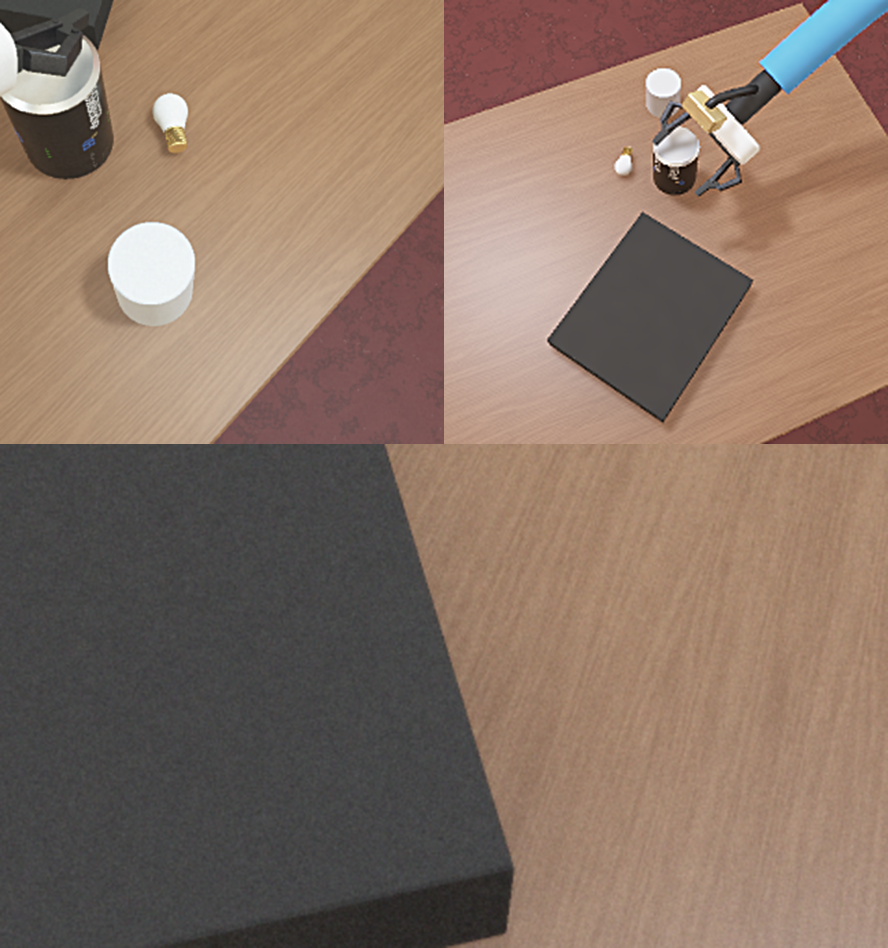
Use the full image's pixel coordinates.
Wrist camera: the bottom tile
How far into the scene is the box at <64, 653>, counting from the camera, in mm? approximately 242 millimeters
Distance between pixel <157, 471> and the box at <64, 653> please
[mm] approximately 61 millimeters
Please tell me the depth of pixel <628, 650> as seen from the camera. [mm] approximately 288 millimeters
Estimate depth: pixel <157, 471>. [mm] approximately 278 millimeters
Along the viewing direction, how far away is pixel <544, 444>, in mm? approximately 339 millimeters
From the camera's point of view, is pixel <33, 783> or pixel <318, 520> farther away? pixel <318, 520>
